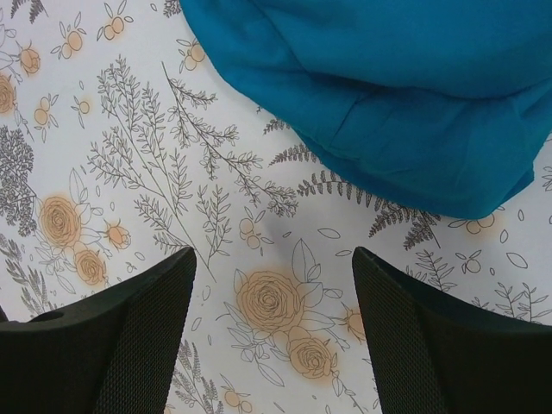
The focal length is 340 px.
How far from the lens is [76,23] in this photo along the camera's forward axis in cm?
22.0

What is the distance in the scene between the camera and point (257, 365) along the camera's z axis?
0.215 m

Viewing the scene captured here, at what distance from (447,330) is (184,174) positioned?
0.177 m

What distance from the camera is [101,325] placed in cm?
7.1

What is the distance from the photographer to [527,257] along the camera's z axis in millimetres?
158

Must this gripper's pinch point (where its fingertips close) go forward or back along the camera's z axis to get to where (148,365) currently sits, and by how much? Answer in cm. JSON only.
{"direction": "back", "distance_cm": 5.3}

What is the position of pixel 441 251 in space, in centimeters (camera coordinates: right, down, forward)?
(8.3, 2.0, 17.0)

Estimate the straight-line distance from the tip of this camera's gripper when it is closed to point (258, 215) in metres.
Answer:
0.053

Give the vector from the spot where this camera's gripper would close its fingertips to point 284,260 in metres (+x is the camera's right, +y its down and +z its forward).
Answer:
(0.006, 0.010, 0.049)

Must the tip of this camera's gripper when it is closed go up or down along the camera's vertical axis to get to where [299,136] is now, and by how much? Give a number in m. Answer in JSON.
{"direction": "up", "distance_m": 0.059}

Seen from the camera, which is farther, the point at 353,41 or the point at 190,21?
the point at 190,21

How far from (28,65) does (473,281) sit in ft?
1.037

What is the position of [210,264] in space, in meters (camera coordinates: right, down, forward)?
(-0.042, 0.034, 0.215)

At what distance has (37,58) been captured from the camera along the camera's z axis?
0.235 meters

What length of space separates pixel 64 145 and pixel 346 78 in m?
0.204

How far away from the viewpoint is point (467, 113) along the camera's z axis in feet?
0.442

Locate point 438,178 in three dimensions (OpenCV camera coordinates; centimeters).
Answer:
(6.9, -1.4, 14.3)

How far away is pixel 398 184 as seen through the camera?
152mm

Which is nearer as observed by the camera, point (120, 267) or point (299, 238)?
point (299, 238)

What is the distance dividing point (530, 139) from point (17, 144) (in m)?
0.320

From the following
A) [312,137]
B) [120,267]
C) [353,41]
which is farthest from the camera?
[120,267]

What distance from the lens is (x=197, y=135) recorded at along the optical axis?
8.02 inches

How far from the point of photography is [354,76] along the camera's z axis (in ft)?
0.431

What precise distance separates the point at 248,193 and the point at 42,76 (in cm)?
17.5

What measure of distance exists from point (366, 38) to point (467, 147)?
2.29 inches

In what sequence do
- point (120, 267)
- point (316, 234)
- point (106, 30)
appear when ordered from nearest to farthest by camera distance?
1. point (316, 234)
2. point (106, 30)
3. point (120, 267)

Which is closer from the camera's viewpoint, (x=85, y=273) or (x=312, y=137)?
(x=312, y=137)
